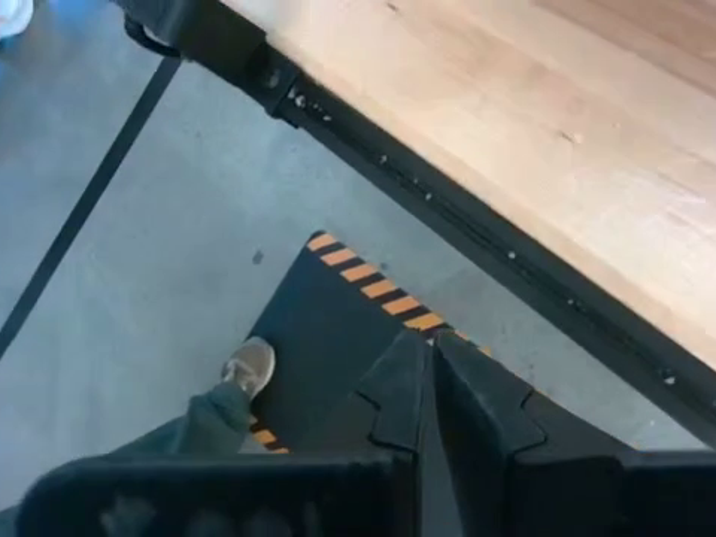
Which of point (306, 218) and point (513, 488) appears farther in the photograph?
point (306, 218)

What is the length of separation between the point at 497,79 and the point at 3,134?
199.8 cm

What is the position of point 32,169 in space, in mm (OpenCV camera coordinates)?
(-1044, -319, 1620)

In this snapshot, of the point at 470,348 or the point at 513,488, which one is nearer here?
the point at 513,488

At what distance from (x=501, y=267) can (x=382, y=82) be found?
92mm

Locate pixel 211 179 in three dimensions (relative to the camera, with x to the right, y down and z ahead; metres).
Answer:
(-0.382, -0.233, 1.297)

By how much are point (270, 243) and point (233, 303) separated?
0.592ft

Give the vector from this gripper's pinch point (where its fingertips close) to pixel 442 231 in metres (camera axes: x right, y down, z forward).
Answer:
(0.014, -0.032, 0.077)

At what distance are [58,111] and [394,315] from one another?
1.31 meters

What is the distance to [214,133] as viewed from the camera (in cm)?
130.6

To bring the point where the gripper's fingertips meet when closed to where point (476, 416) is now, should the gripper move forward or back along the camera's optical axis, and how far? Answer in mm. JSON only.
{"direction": "back", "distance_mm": 34}

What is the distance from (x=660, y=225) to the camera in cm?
15.3

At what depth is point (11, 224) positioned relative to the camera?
163.8cm

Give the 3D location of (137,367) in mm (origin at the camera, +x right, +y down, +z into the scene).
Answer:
(-593, 269, 1353)

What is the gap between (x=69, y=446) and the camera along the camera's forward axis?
4.726ft

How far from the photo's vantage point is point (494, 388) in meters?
0.07

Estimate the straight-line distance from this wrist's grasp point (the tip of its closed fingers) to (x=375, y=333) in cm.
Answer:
96.0

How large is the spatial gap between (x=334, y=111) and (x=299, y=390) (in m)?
0.99

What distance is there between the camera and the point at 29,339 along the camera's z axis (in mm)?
1556

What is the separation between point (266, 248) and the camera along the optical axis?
3.959 ft

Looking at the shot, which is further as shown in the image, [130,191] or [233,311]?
[130,191]

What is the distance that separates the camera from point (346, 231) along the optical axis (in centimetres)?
111.5

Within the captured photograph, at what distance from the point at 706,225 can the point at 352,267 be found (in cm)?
95.8

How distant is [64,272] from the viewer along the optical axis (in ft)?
4.95

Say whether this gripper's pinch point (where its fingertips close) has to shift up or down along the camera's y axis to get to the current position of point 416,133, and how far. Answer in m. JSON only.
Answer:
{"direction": "up", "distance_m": 0.072}

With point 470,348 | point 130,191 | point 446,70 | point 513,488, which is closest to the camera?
point 513,488

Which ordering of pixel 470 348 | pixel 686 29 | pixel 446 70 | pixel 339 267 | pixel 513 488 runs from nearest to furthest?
pixel 513 488
pixel 470 348
pixel 686 29
pixel 446 70
pixel 339 267
